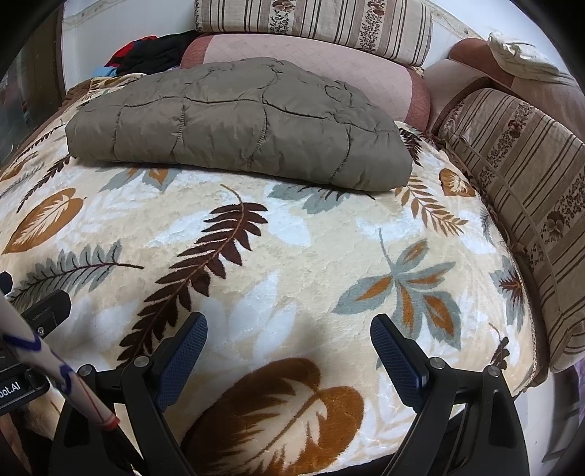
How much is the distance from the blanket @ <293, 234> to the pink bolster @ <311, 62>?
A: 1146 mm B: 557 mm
B
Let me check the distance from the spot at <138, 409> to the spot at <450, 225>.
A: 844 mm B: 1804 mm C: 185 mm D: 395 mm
D
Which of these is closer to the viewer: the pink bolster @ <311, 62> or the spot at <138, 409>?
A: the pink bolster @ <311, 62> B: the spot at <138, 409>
B
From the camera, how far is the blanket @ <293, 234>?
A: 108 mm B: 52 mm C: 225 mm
C
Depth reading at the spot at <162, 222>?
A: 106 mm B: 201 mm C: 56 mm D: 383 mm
B
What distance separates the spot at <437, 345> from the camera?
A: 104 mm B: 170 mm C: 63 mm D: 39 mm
B
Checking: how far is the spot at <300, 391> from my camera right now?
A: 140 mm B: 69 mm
A
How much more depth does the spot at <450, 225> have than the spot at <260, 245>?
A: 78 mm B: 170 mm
A
